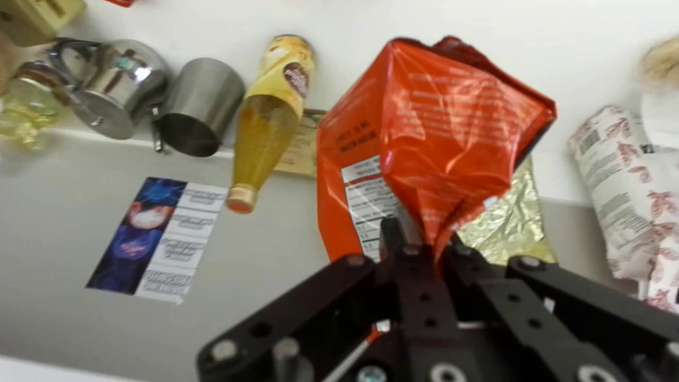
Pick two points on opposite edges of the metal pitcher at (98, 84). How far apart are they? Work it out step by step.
Actual size ≈ 13.9 cm
Edges: (75, 111), (137, 41)
Size in the image = √((137 - 75)² + (111 - 41)²) = 94 px
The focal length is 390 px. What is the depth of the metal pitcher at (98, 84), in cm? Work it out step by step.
Depth = focal length × actual size / size in the image = 390 × 13.9 / 94 = 57.7 cm
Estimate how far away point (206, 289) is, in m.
0.541
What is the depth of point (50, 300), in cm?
52.5
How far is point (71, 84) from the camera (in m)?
0.570
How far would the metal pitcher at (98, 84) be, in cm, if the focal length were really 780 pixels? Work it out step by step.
Depth = focal length × actual size / size in the image = 780 × 13.9 / 94 = 115.3 cm
